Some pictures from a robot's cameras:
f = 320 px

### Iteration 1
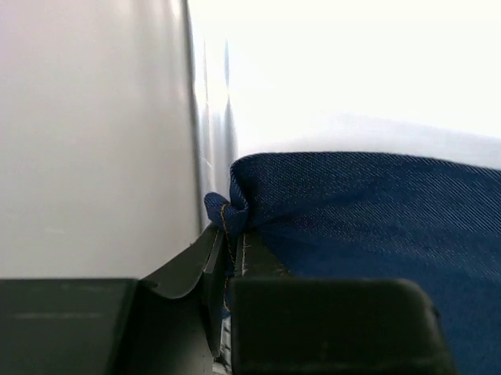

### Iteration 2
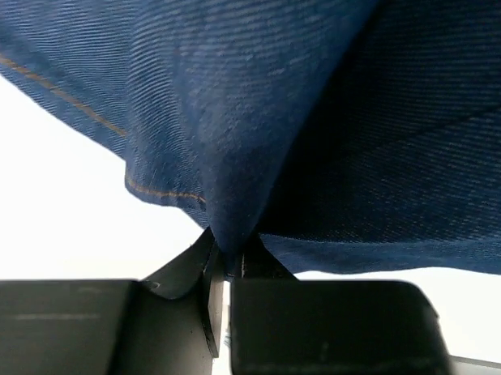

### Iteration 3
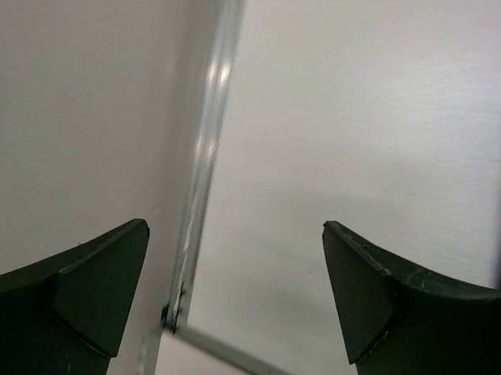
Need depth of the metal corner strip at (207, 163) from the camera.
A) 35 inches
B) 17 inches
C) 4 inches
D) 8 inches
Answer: B
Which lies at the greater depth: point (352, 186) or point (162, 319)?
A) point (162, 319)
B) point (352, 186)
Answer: A
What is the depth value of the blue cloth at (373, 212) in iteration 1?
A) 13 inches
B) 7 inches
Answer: B
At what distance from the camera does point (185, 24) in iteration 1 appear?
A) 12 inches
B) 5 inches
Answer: A
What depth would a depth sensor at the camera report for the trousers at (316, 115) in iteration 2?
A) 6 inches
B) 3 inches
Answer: B
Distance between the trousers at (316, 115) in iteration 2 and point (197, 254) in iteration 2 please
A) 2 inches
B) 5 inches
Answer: A
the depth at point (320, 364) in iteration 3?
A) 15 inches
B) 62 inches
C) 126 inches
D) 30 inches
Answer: A
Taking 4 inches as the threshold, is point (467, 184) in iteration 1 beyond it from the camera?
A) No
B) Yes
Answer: B
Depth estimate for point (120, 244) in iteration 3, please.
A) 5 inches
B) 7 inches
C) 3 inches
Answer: A
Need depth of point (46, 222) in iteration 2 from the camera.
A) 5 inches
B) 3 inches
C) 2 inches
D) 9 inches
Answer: D
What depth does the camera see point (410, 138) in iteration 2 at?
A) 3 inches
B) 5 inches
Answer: A
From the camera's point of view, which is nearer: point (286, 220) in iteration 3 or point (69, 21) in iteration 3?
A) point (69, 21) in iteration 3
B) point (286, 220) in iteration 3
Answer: A
